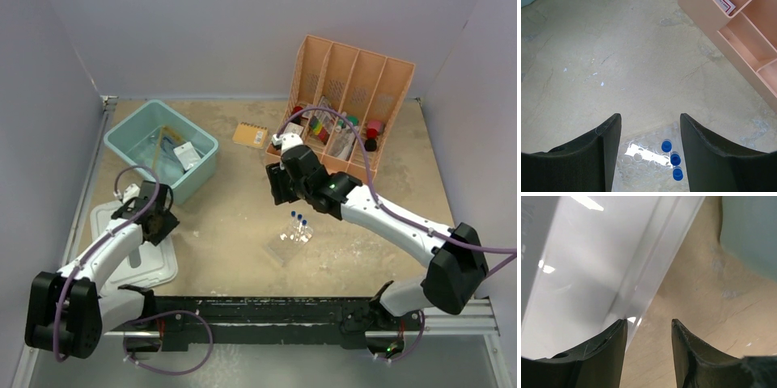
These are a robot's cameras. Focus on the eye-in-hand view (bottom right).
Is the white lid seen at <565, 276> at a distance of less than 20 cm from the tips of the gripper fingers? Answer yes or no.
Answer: yes
